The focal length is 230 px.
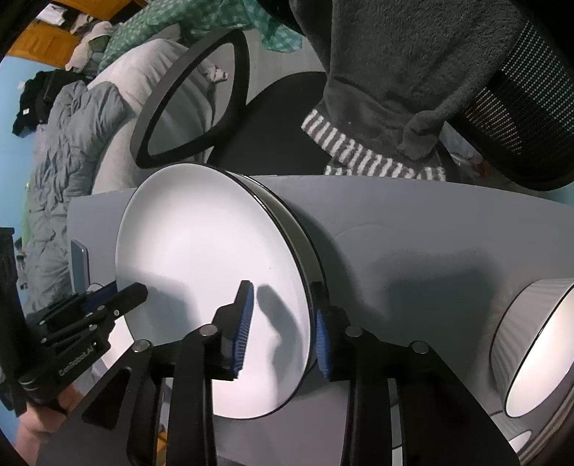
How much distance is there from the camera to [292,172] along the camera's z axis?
14.24 inches

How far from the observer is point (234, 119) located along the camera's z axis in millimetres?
394

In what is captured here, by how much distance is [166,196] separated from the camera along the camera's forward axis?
0.461ft

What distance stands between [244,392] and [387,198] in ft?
0.52

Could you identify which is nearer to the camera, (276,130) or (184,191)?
(184,191)

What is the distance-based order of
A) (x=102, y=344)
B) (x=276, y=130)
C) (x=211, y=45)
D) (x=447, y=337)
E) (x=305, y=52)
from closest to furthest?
1. (x=102, y=344)
2. (x=447, y=337)
3. (x=211, y=45)
4. (x=276, y=130)
5. (x=305, y=52)

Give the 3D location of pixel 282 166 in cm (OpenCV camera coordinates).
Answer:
(-0.7, -10.9, 36.5)

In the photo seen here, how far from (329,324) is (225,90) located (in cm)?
111.0

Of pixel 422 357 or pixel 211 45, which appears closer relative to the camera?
pixel 422 357

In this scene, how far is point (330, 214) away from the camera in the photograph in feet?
0.47

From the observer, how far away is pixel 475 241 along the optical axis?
116 millimetres

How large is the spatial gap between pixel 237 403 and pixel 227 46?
4.411 feet

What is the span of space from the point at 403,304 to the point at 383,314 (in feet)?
0.05

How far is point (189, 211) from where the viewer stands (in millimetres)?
146

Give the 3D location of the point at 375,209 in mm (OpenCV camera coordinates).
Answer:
(55, -15, 136)

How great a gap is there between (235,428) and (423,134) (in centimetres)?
45.9

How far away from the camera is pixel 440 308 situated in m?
0.13

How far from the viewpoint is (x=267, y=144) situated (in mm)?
371

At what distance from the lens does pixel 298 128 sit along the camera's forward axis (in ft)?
1.17

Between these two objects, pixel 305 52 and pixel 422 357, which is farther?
pixel 305 52

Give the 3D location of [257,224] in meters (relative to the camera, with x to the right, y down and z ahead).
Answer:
(-0.017, -0.005, 0.132)

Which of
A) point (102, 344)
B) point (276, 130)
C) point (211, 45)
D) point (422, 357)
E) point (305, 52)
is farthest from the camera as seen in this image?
point (305, 52)

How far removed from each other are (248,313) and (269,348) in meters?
0.05
